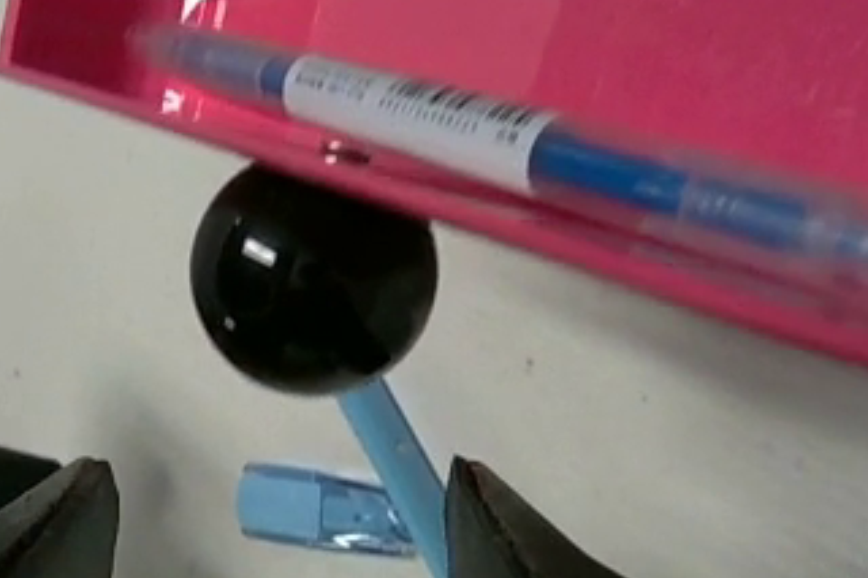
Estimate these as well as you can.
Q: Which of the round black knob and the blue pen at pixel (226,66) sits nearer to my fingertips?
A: That would be the round black knob.
